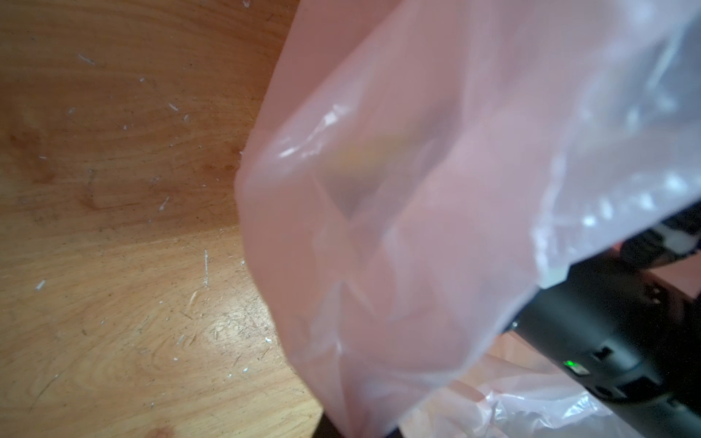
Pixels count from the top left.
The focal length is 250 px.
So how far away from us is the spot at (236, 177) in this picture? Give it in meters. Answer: 0.159 m.
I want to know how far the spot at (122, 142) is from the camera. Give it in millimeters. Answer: 135 mm.
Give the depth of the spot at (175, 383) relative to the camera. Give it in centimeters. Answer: 15.7 cm.
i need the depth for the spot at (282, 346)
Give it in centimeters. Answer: 18.1 cm.
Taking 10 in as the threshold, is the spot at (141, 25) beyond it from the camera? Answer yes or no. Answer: No.
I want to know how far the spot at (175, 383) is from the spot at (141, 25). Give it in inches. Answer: 7.9 in.
